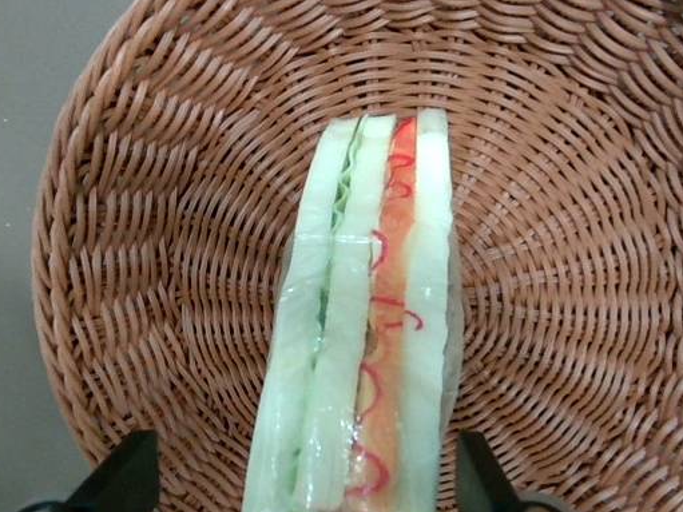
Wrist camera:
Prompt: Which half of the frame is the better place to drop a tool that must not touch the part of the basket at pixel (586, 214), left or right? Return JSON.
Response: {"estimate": "left"}

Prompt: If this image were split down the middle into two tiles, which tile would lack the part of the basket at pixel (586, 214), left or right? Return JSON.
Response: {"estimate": "left"}

